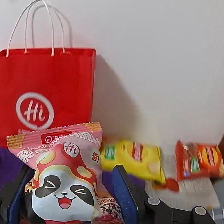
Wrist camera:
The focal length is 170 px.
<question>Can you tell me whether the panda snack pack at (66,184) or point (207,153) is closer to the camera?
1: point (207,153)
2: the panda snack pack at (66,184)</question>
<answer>2: the panda snack pack at (66,184)</answer>
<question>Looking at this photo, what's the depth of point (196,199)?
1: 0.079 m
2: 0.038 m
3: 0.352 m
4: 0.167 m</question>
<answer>3: 0.352 m</answer>
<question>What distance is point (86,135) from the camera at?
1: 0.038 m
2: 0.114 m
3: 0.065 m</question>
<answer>2: 0.114 m</answer>
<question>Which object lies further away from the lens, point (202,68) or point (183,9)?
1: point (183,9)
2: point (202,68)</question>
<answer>2: point (202,68)</answer>
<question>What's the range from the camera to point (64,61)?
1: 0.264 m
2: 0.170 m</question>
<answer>1: 0.264 m</answer>
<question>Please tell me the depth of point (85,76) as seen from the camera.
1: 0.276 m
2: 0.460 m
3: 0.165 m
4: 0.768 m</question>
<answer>1: 0.276 m</answer>
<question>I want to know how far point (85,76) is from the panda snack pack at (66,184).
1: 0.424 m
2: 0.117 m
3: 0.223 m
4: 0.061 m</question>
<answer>3: 0.223 m</answer>
